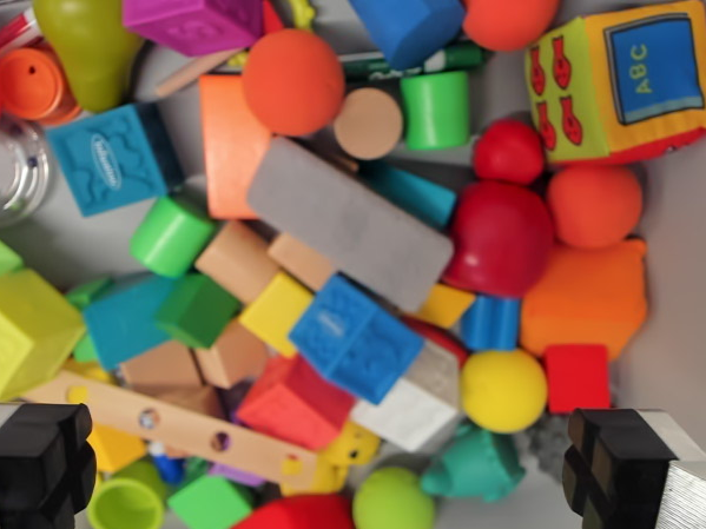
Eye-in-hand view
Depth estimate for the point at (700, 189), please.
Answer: I'd estimate 36 centimetres.
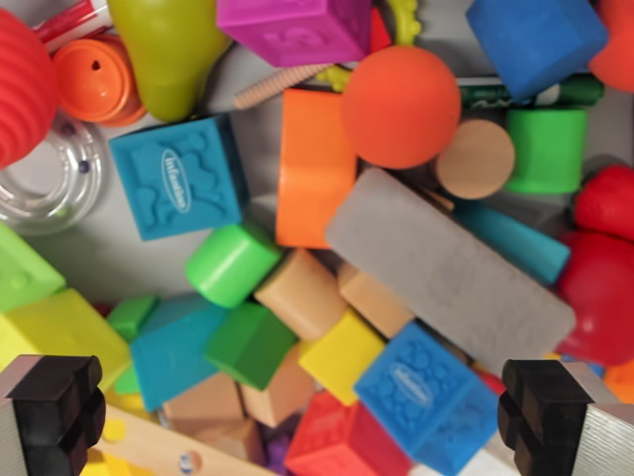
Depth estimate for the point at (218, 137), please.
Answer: I'd estimate 25 centimetres.
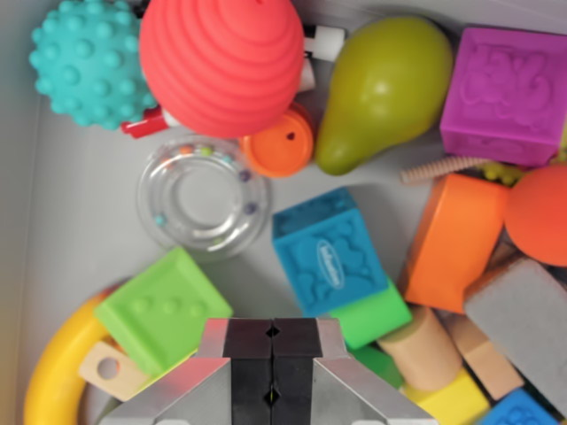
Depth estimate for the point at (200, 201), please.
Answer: I'd estimate 30 centimetres.
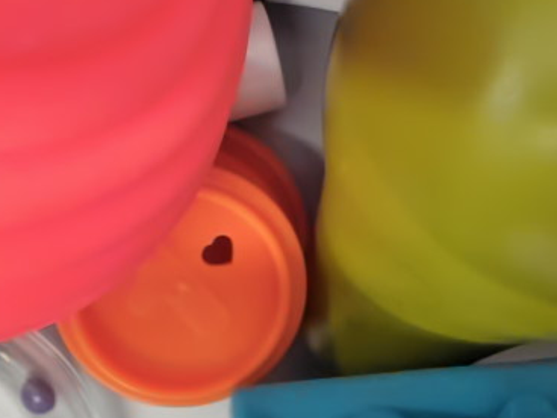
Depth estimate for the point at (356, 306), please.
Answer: I'd estimate 12 centimetres.
